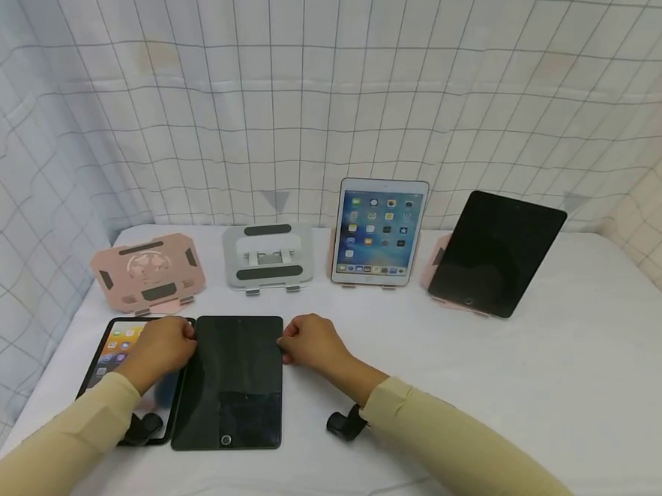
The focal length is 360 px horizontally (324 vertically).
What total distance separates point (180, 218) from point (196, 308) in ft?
0.77

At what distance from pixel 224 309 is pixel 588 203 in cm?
72.6

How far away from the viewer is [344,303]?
0.61 m

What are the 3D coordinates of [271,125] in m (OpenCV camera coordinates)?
(-0.097, -0.218, 0.576)

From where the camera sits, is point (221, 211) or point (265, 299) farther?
point (221, 211)

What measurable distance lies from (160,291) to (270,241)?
21.3 cm

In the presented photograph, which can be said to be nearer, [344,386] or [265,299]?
[344,386]

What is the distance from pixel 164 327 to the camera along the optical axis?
43.8 centimetres

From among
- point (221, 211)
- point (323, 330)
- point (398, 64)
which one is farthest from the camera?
point (221, 211)

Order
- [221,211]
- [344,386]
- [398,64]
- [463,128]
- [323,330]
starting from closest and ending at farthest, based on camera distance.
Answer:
[344,386], [323,330], [398,64], [463,128], [221,211]

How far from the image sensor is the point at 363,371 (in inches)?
16.51

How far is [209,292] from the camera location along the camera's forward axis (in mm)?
588

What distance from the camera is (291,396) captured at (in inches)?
18.61

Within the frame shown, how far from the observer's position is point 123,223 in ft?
2.23

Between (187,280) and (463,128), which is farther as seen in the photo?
(463,128)

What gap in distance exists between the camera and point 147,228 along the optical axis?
0.69 metres

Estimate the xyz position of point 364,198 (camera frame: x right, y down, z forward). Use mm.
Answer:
(51, -85, 565)

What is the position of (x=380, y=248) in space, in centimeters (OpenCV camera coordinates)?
(8.1, 0.1, 60.6)

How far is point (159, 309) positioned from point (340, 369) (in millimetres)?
318

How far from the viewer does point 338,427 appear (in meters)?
0.44

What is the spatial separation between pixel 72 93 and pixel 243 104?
0.788 ft

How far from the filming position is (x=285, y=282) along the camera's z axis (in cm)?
61.6

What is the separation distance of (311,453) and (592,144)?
69.5cm
